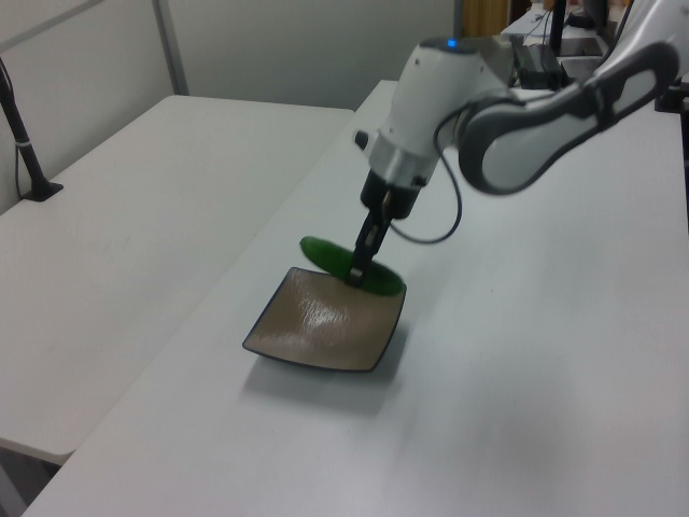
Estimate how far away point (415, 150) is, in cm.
82.5
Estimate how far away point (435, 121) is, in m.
0.804
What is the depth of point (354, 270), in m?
0.941
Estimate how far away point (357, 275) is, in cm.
94.1
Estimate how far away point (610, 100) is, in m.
0.727
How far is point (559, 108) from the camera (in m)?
0.727
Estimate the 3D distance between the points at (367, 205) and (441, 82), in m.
0.194
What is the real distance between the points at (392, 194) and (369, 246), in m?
0.075
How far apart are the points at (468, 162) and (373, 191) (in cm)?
15.9
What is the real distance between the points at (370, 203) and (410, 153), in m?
0.094
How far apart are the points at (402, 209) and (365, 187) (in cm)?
5.8
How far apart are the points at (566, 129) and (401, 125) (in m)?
0.199
